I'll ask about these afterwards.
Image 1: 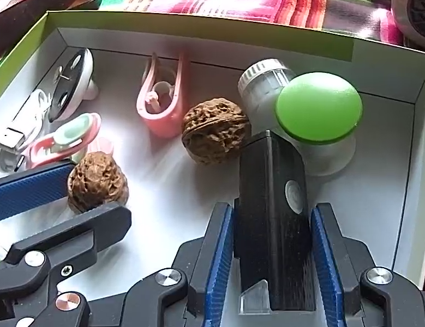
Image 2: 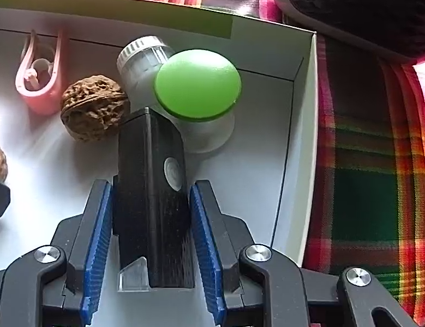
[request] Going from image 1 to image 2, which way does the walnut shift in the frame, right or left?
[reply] left
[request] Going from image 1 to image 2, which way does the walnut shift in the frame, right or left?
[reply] left
